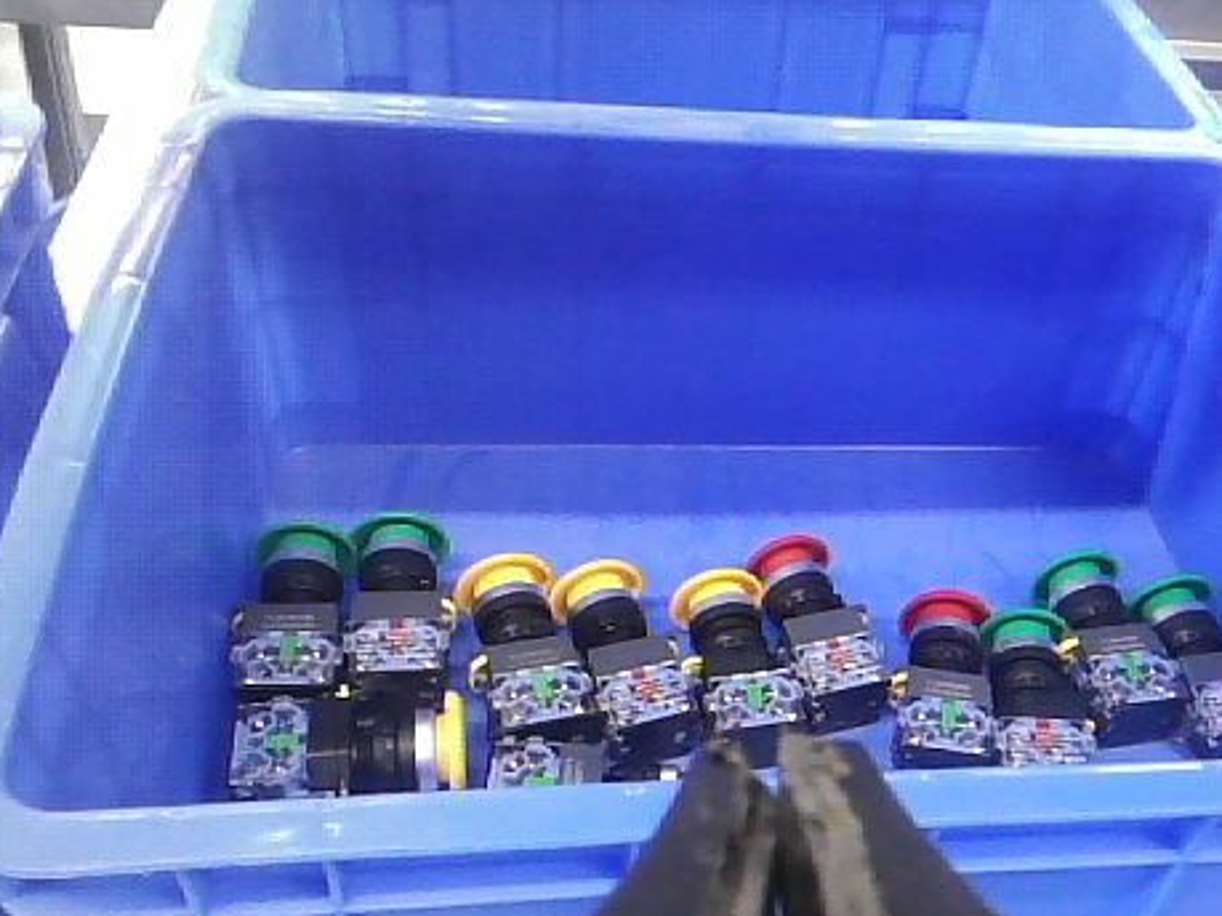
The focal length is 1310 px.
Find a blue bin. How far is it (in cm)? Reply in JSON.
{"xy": [837, 35], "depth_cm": 78.1}
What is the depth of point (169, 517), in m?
0.403
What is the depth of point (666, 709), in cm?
47.0
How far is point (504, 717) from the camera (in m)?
0.458
